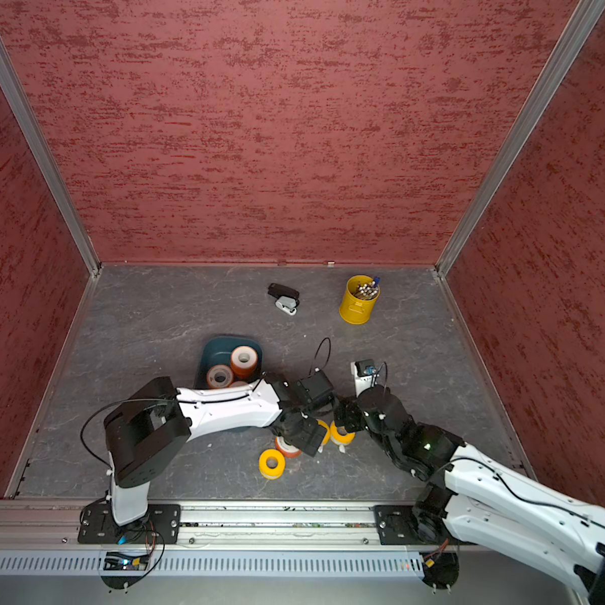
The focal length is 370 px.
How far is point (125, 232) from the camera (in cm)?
117.0
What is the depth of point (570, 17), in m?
0.735
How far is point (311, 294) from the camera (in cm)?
115.1
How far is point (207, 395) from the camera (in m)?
0.524
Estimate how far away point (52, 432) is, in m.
0.882
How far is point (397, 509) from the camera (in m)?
0.770
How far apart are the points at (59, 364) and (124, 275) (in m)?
0.335
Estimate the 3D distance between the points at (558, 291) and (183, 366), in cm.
90.8
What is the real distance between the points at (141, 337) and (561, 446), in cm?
105.2
